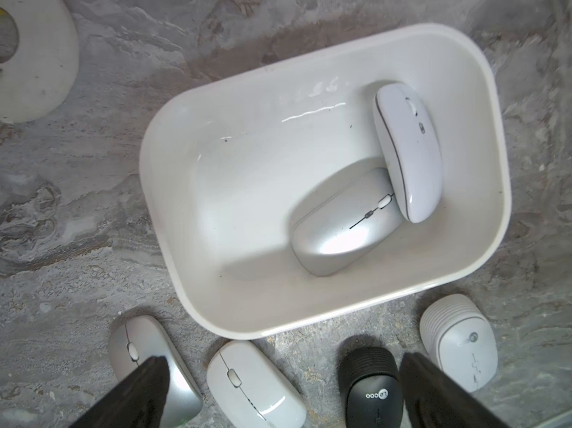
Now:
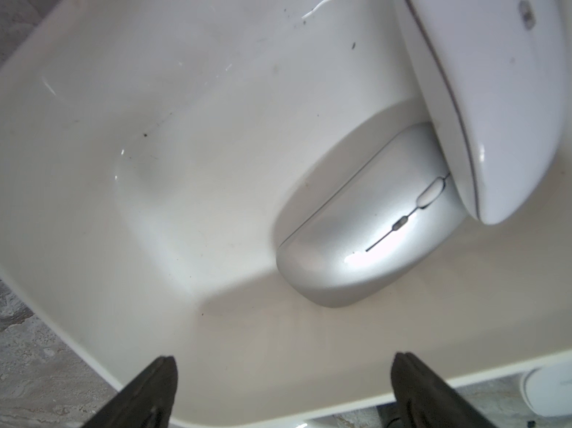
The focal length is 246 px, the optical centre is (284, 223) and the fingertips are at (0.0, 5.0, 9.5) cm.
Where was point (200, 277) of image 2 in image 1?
[227, 245]
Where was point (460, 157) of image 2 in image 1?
[399, 184]
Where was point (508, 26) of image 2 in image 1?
[416, 130]
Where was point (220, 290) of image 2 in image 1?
[239, 258]
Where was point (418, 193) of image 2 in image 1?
[378, 200]
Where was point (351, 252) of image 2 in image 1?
[341, 228]
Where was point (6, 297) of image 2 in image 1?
[37, 241]
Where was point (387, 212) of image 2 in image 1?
[362, 208]
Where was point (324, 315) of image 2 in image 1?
[315, 278]
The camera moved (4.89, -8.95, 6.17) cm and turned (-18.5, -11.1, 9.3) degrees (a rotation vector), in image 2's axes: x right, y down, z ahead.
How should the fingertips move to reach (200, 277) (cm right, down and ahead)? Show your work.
Match in image 1: (227, 245)
Lens distortion: small
With the camera's turn undone = (227, 245) rotated by (18.5, 11.1, -9.3) degrees = (273, 170)
Disparity in y = 170 - 277 = -107 px
Pixels from centre = 170 - 223 = -53 px
Depth = (focal length * move down - pixels from centre * move ahead) / disparity = (246 * (-8.95) - (-53) * 6.17) / (-107) = (-2201.7 - (-327.01)) / (-107) = -1874.69 / (-107) = 17.5 cm
Right of the camera ≈ -6.0 cm
Down from the camera ≈ 3.5 cm
Offset = (right, down, depth) - fingertips = (-6.0, 3.5, 17.5) - (0.0, 5.0, 9.5) = (-6.0, -1.5, 8.0) cm
Between the fingers? no
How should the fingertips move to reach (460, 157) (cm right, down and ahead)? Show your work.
Match in image 1: (399, 184)
Lens distortion: small
With the camera's turn undone = (399, 184) rotated by (18.5, 11.1, -9.3) degrees = (468, 54)
Disparity in y = 54 - 157 = -103 px
Pixels from centre = 54 - 223 = -169 px
Depth = (focal length * move down - pixels from centre * move ahead) / disparity = (246 * (-8.95) - (-169) * 6.17) / (-103) = (-2201.7 - (-1042.73)) / (-103) = -1158.97 / (-103) = 11.3 cm
Right of the camera = (x - centre x) * depth / focal length = (460 - 284) * 11.3 / 246 = 8.1 cm
Down from the camera = (y - centre y) * depth / focal length = (157 - 223) * 11.3 / 246 = -3.0 cm
Offset = (right, down, depth) - fingertips = (8.1, -3.0, 11.3) - (0.0, 5.0, 9.5) = (8.1, -8.0, 1.8) cm
Between the fingers? no
